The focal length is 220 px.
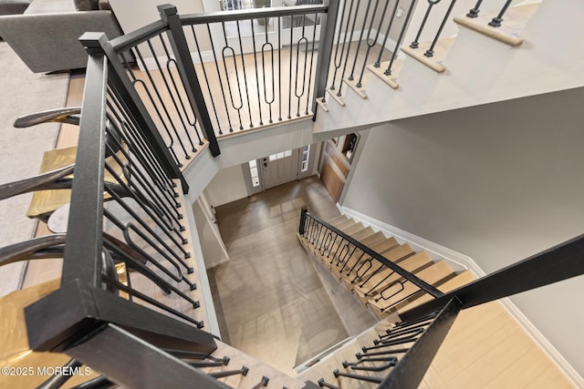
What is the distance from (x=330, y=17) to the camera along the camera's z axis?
1663 millimetres

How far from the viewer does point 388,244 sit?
10.1 feet

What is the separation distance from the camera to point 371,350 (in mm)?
1558

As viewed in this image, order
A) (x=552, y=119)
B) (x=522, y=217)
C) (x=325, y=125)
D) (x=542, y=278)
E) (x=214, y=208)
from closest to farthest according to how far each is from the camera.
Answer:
(x=542, y=278)
(x=552, y=119)
(x=522, y=217)
(x=325, y=125)
(x=214, y=208)

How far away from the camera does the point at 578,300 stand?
4.77 ft

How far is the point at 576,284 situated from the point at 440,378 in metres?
1.07

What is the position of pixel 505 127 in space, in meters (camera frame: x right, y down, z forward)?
(1.64, -0.52, 1.71)

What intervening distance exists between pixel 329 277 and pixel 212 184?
9.35 ft

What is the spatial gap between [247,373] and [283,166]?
14.2ft

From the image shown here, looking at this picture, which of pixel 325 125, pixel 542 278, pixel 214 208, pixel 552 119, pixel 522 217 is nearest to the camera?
pixel 542 278

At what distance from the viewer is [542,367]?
5.32 feet

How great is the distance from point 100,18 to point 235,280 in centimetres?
392

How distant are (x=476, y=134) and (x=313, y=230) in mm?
2375

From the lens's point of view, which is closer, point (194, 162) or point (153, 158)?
point (153, 158)

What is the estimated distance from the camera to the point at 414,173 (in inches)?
107

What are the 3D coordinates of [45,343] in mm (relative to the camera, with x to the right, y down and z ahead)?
(-386, 234, 350)

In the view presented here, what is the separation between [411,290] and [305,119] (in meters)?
2.10

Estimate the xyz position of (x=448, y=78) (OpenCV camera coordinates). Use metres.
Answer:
(0.80, -0.60, 1.15)

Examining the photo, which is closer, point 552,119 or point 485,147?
point 552,119

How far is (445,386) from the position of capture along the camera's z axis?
1.50 meters

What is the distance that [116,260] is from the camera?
0.77 meters

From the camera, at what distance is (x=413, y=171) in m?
2.73
